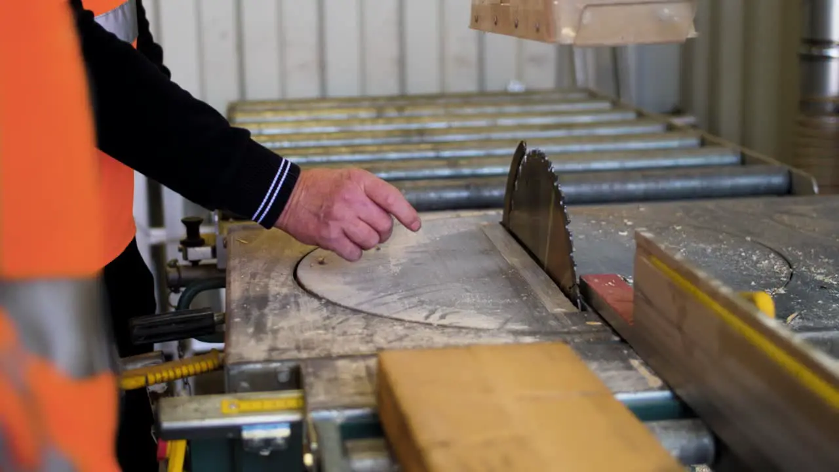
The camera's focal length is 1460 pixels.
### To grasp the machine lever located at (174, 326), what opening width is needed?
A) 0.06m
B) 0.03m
B

